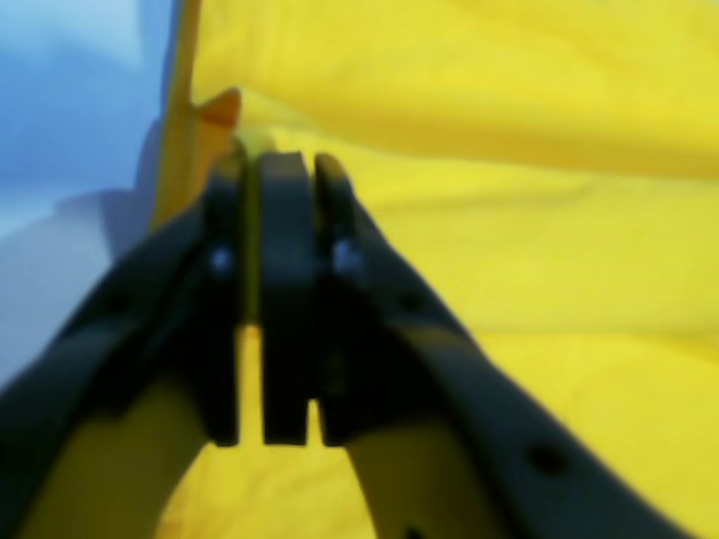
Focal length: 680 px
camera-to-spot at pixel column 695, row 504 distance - 26.9 cm
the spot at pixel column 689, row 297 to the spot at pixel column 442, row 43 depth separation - 5.0 cm
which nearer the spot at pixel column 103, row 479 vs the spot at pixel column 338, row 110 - the spot at pixel column 103, row 479
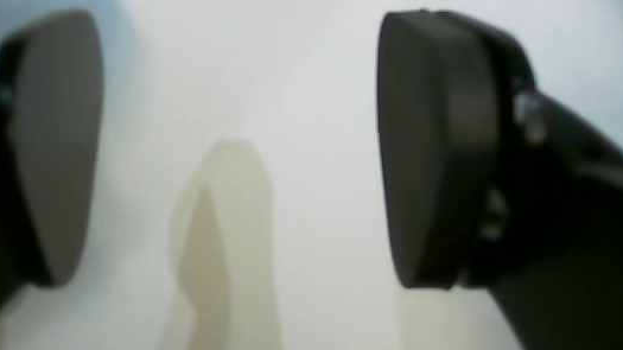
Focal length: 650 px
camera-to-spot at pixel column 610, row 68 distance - 19.6 cm
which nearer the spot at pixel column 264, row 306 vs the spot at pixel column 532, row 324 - the spot at pixel column 532, row 324
